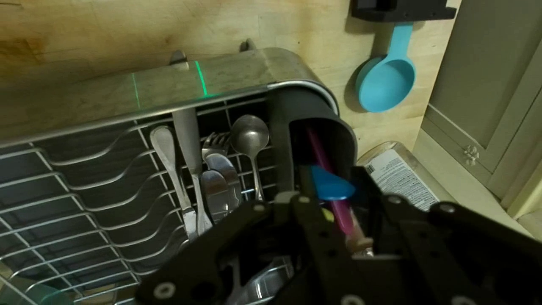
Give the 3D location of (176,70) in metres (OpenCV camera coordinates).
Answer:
(-0.077, -0.066, 0.248)

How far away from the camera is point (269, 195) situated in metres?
0.395

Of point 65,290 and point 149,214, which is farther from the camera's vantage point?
point 65,290

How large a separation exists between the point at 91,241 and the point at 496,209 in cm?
88.9

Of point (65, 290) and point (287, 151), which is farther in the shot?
point (65, 290)

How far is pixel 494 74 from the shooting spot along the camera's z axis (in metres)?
0.752

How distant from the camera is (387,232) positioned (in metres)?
0.111

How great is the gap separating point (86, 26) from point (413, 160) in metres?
0.410

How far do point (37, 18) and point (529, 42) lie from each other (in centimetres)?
85.6

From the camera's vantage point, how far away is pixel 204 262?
0.297ft

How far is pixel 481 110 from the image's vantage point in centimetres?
80.6

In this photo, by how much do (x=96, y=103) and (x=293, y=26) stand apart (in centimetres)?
20.4

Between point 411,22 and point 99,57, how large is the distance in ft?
1.025

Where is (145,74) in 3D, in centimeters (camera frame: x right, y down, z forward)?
(-10.2, -6.3, 24.7)

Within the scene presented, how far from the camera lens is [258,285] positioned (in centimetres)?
46.0

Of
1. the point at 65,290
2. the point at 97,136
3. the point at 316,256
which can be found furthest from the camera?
the point at 65,290

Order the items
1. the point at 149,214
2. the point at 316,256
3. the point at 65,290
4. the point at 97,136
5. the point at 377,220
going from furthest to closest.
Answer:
1. the point at 65,290
2. the point at 149,214
3. the point at 97,136
4. the point at 377,220
5. the point at 316,256

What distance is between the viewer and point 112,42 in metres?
0.289

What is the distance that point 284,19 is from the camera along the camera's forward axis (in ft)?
1.040

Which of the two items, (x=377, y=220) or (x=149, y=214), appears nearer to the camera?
(x=377, y=220)

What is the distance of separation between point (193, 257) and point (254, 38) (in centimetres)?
27.4

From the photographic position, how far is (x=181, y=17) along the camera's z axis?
0.954 feet

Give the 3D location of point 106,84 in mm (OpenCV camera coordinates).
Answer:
(-129, -54, 240)
